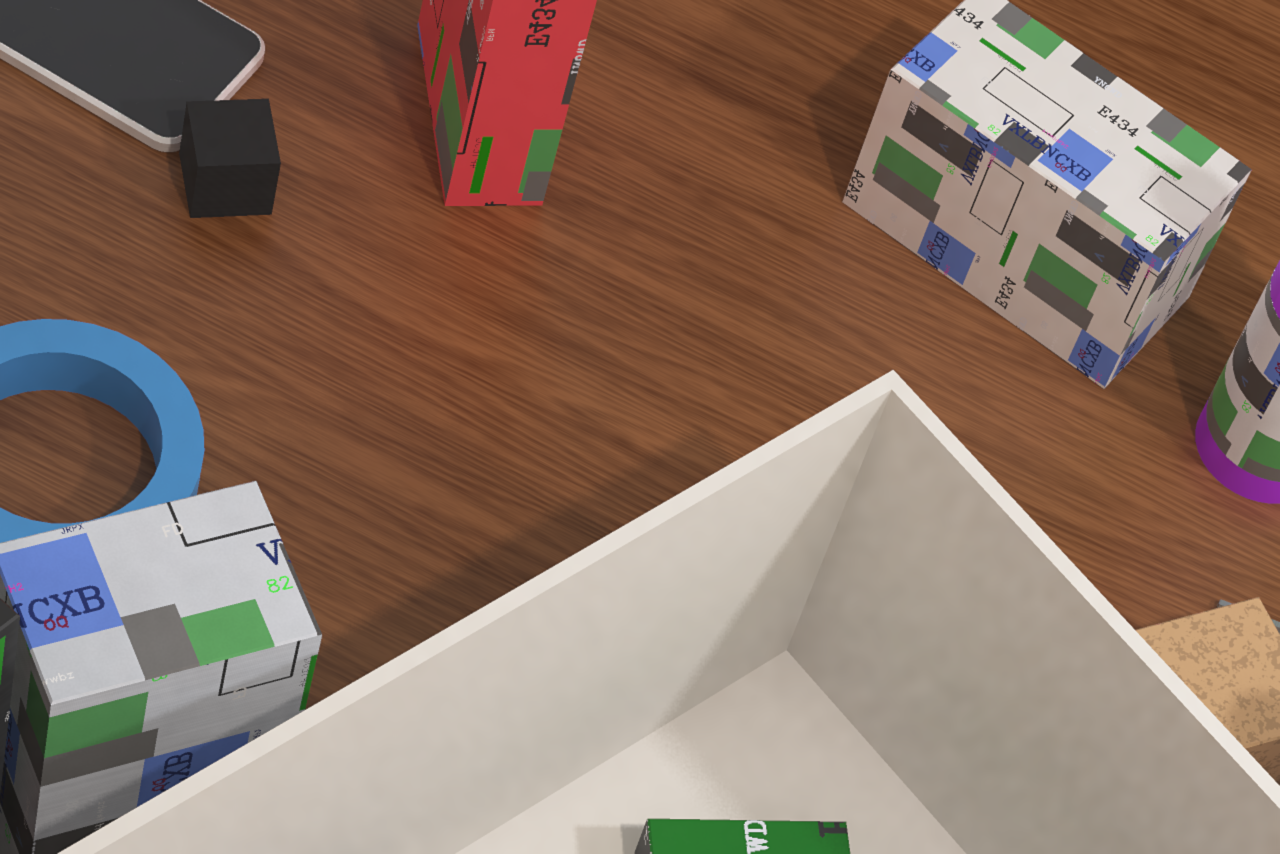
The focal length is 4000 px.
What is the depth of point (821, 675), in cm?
147.5
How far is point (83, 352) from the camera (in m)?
1.48
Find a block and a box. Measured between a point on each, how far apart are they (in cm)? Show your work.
Block: pixel (229, 158), depth ≈ 153.4 cm
Box: pixel (1043, 184), depth ≈ 153.9 cm
Gap across the image ≈ 31.3 cm
Depth gap = 153.9 − 153.4 = 0.5 cm
Total distance = √(gap across the image² + depth gap²) = √(31.3² + 0.5²) = 31.3 cm
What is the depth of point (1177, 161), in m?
1.55
